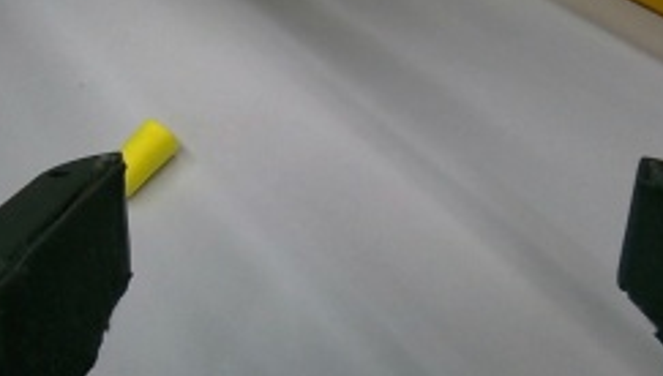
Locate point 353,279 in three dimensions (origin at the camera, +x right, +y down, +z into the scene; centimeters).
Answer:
(0.5, 2.4, 15.7)

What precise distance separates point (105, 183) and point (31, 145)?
0.12 m

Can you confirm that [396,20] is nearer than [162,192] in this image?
No

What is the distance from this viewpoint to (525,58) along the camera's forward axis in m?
0.21

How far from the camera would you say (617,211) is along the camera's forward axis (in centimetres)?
17.1

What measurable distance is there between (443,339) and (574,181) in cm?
6.5

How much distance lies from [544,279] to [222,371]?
8.5 cm

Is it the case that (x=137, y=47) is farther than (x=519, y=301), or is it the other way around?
(x=137, y=47)

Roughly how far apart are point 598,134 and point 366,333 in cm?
9.9

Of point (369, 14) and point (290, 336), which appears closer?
point (290, 336)

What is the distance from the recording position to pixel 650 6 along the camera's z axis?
22.2 cm

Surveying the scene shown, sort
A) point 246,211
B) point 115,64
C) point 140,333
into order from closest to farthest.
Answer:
point 140,333 < point 246,211 < point 115,64

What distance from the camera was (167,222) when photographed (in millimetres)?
166

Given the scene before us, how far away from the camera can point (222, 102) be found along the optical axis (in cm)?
19.3

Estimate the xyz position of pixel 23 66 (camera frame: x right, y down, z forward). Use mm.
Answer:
(-108, -43, 201)

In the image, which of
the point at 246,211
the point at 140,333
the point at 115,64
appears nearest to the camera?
the point at 140,333

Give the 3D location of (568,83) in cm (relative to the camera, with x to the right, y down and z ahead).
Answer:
(8.0, -3.6, 20.0)

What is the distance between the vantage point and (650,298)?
0.09 meters

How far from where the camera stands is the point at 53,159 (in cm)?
17.8

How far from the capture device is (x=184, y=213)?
0.550 ft

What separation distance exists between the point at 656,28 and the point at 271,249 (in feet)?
0.54

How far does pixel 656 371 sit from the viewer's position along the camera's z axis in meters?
0.14

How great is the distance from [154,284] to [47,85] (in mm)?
88
